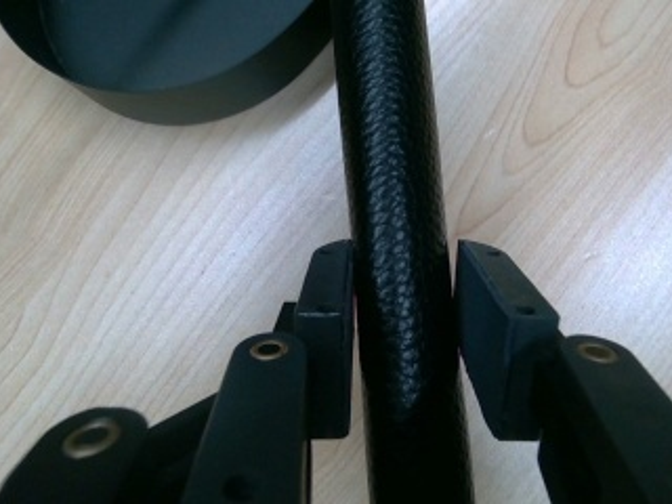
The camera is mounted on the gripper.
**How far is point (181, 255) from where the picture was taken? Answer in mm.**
195mm

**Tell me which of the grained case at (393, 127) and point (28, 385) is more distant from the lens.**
Point (28, 385)

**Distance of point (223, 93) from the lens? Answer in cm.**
18.2cm

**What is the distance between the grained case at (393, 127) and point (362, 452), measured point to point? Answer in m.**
0.127m

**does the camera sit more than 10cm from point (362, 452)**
Yep

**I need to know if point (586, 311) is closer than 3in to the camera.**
Nope

